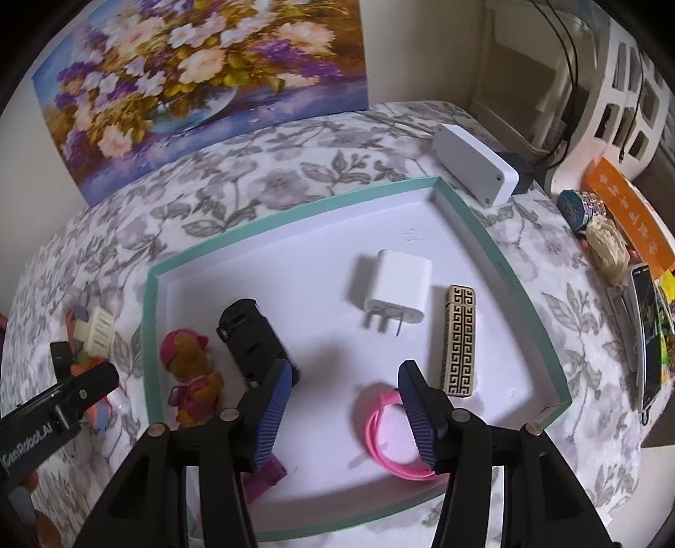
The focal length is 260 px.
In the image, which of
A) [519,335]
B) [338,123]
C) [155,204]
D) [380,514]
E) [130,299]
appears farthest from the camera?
[338,123]

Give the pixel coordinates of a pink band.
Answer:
[388, 438]

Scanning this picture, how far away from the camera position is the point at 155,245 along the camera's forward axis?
24.6cm

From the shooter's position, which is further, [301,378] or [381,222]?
[381,222]

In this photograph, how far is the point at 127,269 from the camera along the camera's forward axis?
23.4 cm

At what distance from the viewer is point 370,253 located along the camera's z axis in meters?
0.215

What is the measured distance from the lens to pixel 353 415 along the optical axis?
0.528 ft

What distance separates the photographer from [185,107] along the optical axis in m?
0.267

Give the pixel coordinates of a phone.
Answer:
[650,329]

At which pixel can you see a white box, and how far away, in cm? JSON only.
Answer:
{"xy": [472, 168], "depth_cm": 22.8}

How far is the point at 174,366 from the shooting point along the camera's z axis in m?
0.147

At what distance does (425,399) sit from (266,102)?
425mm

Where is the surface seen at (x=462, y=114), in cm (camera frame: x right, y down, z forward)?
(21.4, -32.5, 34.1)

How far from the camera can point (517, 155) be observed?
0.233 m

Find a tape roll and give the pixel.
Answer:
[577,206]

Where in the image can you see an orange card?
(625,215)

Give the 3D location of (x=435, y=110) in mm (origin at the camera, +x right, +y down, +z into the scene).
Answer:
(162, -324, 344)

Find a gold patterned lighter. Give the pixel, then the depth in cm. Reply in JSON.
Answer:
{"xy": [460, 337], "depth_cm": 16.3}

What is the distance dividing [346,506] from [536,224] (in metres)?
0.326

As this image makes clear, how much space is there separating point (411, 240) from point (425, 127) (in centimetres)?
23.3

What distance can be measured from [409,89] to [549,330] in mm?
471

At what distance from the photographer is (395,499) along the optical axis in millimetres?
130

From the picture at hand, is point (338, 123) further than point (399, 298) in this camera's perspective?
Yes
